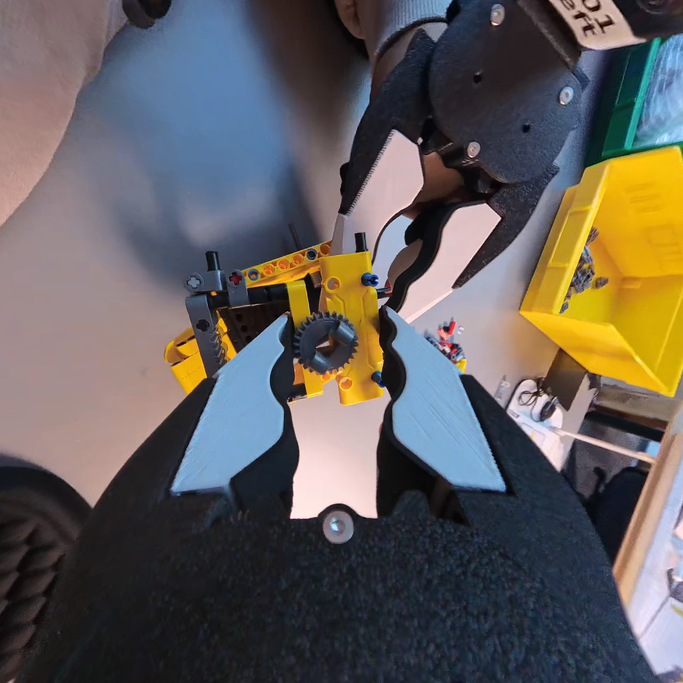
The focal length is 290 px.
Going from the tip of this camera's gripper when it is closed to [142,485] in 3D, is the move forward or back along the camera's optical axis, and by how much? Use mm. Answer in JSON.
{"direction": "back", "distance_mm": 91}

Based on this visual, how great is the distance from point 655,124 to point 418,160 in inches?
18.07

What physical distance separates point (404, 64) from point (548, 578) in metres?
0.165

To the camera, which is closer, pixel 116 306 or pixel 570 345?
pixel 116 306

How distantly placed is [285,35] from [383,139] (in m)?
0.163

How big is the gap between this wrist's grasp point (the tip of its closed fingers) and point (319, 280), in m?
0.022

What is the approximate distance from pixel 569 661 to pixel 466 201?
0.169m

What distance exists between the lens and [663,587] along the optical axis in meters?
0.261

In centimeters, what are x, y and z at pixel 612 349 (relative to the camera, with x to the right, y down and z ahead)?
(33.4, 0.9, 35.2)

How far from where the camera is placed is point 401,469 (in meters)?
0.071

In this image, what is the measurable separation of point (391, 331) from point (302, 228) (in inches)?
5.94

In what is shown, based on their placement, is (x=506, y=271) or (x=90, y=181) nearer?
(x=90, y=181)

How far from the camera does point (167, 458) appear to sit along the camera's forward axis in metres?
0.067

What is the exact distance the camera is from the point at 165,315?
19.4 centimetres

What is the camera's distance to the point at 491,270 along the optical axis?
0.348 meters

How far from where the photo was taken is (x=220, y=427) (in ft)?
0.246

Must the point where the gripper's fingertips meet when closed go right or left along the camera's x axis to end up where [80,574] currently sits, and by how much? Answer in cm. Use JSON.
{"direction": "left", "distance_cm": 4.4}

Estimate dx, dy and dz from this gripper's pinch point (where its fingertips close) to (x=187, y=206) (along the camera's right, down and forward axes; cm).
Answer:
(-10.3, -7.5, 3.8)

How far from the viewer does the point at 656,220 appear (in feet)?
1.281

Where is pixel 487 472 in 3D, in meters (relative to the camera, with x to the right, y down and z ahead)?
(0.033, 0.030, 0.065)

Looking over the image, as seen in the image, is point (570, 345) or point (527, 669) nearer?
point (527, 669)

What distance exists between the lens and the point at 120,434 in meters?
0.191

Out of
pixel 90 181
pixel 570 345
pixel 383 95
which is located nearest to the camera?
pixel 383 95

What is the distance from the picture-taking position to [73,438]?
179mm

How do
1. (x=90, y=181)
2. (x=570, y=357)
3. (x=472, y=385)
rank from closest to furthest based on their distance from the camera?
(x=472, y=385)
(x=90, y=181)
(x=570, y=357)

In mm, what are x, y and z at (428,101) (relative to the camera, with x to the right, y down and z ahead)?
(36, -98, 117)

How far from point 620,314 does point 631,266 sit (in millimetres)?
81
